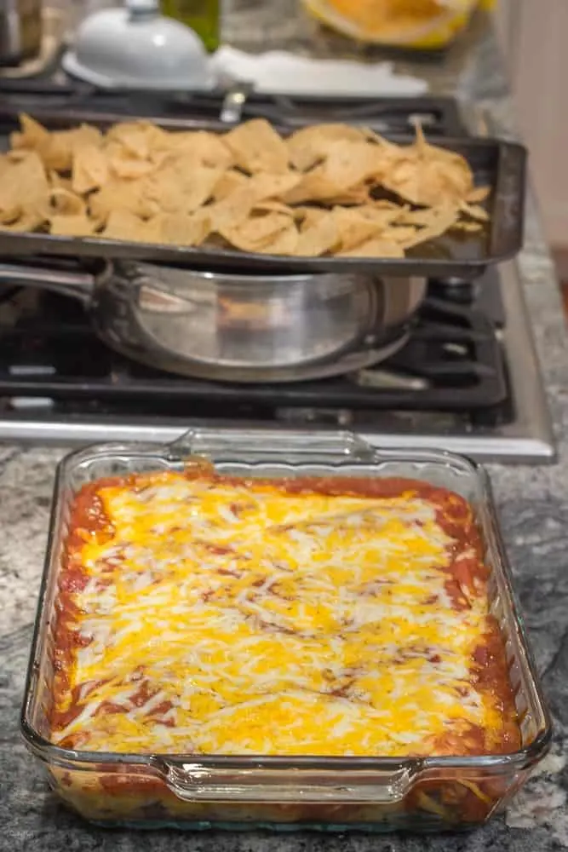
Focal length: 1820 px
Teleop here, how wide is the glass baking dish located at (285, 778) so I can set the jaws?
Answer:
234 mm.
How long is the glass dish handle located at (287, 785) in actual size?
Answer:
107 mm.
Length of the tortilla chip located at (249, 198) (longest side)?
Answer:
63 mm.
How far from the tortilla chip located at (249, 198) is the glass dish handle located at (287, 785)?
Answer:
523 mm.
distance camera the glass baking dish located at (285, 778)
Answer:
778 mm.
